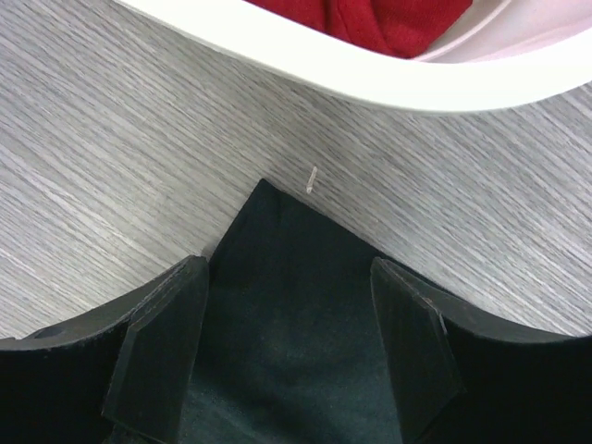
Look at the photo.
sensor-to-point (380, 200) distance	149 mm.
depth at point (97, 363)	68 mm.
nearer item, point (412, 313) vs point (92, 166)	Point (412, 313).
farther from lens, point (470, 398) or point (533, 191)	Point (533, 191).
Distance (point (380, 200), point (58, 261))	138 mm.
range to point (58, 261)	152 mm.
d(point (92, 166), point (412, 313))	132 mm.
